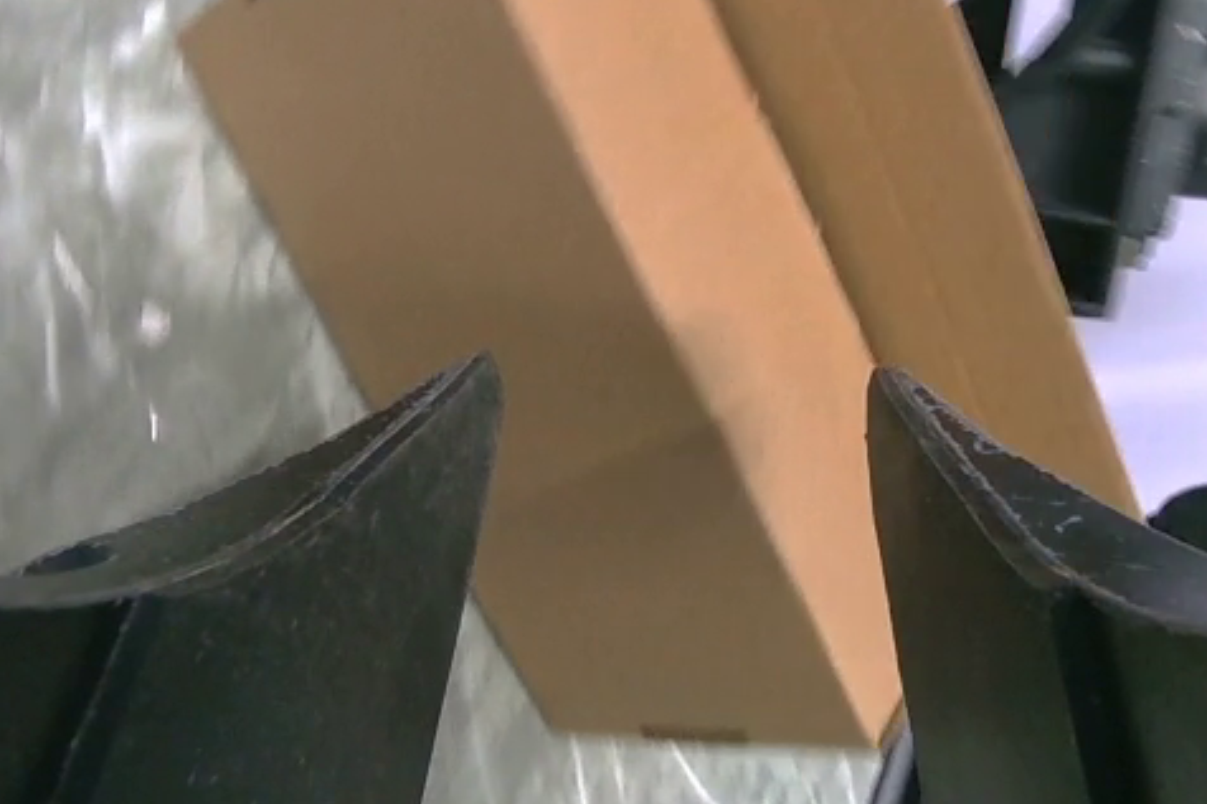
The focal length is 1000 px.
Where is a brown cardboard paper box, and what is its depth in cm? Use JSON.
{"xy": [645, 145], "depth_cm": 17.3}
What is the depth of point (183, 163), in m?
0.20
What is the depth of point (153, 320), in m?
0.18
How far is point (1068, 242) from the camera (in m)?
0.25
